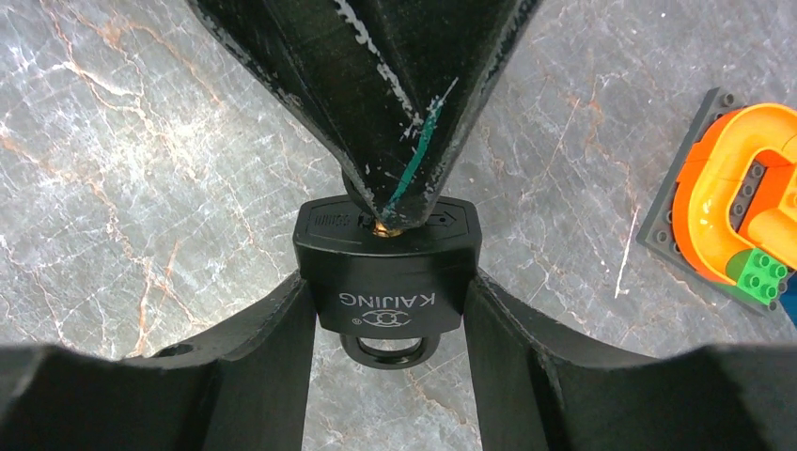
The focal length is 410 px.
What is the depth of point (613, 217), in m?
0.289
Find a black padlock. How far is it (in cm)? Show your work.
Location: (388, 282)
Edge pixels: (307, 281), (468, 284)
Apparent span = √((468 − 307)² + (284 − 281)²) = 161 px
Physical span ≈ 5.1 cm
Distance from the camera = focal length × physical span ÷ apparent span = 410 × 5.1 ÷ 161 = 13.0 cm
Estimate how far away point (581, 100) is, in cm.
28.2
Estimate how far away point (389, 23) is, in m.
0.075
